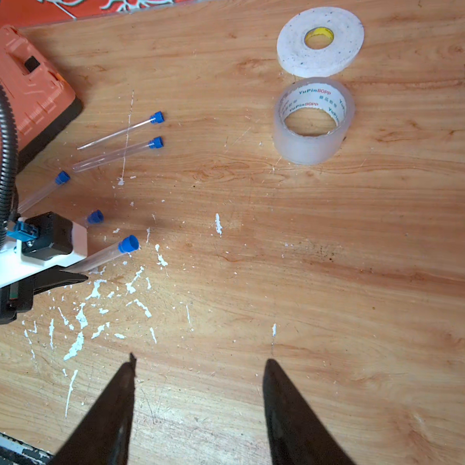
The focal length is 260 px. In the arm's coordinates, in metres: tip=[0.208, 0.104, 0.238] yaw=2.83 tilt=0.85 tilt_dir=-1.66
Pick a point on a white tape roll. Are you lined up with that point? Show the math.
White tape roll: pixel (305, 62)
Going straight down, the gripper lands at: (247, 346)
Gap right in the picture ~ 0.106 m
Gap up in the picture ~ 0.371 m
Picture right, in the arm's axes = (cos(yaw), sin(yaw)) = (cos(2.83), sin(2.83)) = (-0.952, 0.307)
Picture up, in the arm's axes = (-sin(yaw), cos(yaw)) = (-0.307, -0.952)
Move = gap right * picture right + gap up * picture up = 0.106 * (-0.952, 0.307) + 0.371 * (-0.307, -0.952) = (-0.215, -0.321) m
New position = tip + move = (0.208, 0.104) + (-0.215, -0.321) = (-0.007, -0.217) m
Distance to move = sqrt((-0.215)**2 + (-0.321)**2) = 0.386 m
Lined up (within 0.02 m)? 0.386 >= 0.02, so no
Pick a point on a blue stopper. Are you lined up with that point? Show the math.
Blue stopper: pixel (129, 246)
Going straight down, the gripper lands at: (247, 346)
Gap right in the picture ~ -0.118 m
Gap up in the picture ~ 0.095 m
Picture right, in the arm's axes = (cos(yaw), sin(yaw)) = (cos(2.83), sin(2.83)) = (-0.952, 0.307)
Picture up, in the arm's axes = (-sin(yaw), cos(yaw)) = (-0.307, -0.952)
Move = gap right * picture right + gap up * picture up = -0.118 * (-0.952, 0.307) + 0.095 * (-0.307, -0.952) = (0.083, -0.127) m
New position = tip + move = (0.208, 0.104) + (0.083, -0.127) = (0.291, -0.023) m
Distance to move = sqrt(0.083**2 + (-0.127)**2) = 0.152 m
Lined up (within 0.02 m)? 0.152 >= 0.02, so no
